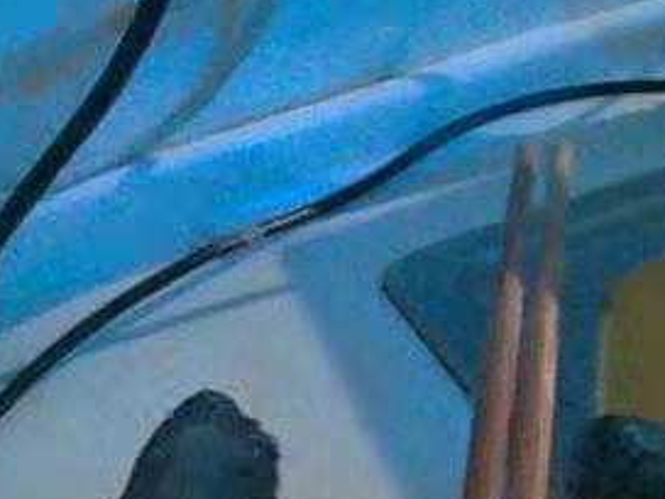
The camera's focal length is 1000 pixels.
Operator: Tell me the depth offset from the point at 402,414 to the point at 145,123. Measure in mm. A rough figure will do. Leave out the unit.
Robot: 82
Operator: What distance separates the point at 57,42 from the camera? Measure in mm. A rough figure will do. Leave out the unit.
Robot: 334
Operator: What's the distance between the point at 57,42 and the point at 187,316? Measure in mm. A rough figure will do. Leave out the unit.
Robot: 99
